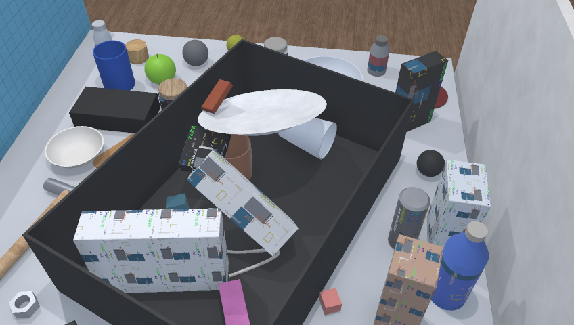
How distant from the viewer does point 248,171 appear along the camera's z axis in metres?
1.054

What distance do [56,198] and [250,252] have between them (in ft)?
1.323

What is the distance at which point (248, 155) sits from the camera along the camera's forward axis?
1.020m

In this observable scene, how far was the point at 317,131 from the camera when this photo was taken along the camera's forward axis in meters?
1.063

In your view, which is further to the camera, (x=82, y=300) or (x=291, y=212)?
(x=291, y=212)

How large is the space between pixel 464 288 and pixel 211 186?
44.5cm

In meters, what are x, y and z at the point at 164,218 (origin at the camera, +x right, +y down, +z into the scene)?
(-0.192, 0.087, 0.802)

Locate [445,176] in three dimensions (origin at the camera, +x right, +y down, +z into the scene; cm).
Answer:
(27.3, 2.4, 88.5)

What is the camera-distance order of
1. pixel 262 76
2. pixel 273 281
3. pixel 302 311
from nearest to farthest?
pixel 302 311 < pixel 273 281 < pixel 262 76

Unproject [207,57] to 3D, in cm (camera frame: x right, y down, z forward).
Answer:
(-20.5, -27.0, 132.6)

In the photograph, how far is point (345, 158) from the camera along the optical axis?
3.663ft

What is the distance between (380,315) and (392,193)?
321 mm

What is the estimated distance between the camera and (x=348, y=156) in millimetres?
1121

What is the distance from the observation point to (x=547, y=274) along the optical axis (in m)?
0.736

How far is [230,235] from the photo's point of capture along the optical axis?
97.9cm

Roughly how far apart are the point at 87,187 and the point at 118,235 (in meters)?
0.131

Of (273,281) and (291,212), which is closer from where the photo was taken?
(273,281)

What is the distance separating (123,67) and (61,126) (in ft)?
0.651

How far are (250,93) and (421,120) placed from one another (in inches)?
15.58

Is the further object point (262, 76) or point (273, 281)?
point (262, 76)

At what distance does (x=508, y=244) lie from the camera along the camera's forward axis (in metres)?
0.896

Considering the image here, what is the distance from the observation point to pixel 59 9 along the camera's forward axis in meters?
1.281

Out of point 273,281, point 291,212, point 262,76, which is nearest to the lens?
point 273,281
